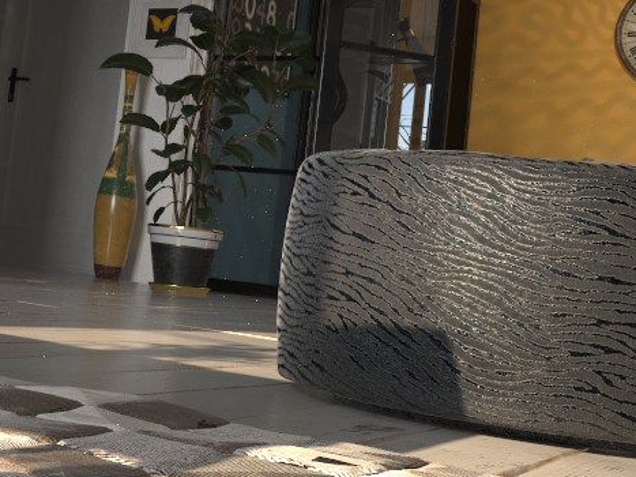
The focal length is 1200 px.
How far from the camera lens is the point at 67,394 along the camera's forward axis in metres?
1.17

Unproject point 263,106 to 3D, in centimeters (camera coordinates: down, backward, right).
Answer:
(-67, -615, -28)

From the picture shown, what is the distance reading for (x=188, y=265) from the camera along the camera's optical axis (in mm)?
5412

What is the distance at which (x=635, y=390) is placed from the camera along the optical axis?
1427 mm

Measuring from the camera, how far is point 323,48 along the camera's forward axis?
18.1 ft

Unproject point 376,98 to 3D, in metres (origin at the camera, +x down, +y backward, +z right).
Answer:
(-0.65, -5.61, 0.27)

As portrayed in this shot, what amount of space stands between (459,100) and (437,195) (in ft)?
22.6

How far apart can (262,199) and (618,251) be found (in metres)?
4.74

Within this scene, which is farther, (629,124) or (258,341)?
(629,124)

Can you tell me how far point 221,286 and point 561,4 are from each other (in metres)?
3.51

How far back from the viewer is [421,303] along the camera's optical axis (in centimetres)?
147

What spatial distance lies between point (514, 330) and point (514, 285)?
0.05 m

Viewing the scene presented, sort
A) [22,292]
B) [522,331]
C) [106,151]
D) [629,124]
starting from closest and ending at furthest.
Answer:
[522,331] < [22,292] < [106,151] < [629,124]

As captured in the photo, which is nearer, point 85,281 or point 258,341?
point 258,341

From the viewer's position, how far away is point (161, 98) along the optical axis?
6232 millimetres

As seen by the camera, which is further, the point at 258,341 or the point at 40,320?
the point at 258,341

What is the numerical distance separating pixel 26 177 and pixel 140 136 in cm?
112

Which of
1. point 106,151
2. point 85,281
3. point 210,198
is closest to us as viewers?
point 85,281

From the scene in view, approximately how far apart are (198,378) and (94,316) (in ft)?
3.97

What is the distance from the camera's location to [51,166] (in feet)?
22.9

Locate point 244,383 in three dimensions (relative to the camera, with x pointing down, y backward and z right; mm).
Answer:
(207, -1749, -107)

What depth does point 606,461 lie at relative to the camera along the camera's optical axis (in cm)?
142

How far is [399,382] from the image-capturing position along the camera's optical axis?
149 centimetres
